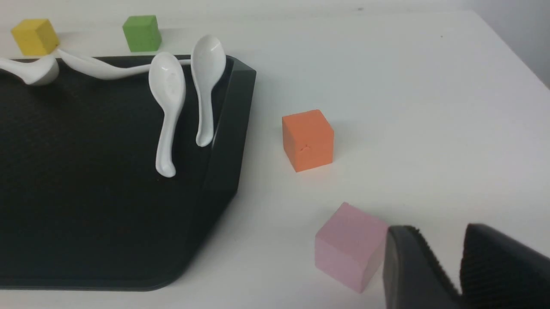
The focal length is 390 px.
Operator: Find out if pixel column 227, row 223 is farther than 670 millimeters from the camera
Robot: No.
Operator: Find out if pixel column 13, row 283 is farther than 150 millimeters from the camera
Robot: Yes.
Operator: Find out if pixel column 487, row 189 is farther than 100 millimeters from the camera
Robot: Yes.
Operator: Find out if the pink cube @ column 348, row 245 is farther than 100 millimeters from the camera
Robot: Yes.
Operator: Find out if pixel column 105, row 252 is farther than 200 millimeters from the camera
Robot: Yes.
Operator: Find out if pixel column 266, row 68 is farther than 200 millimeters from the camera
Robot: Yes.
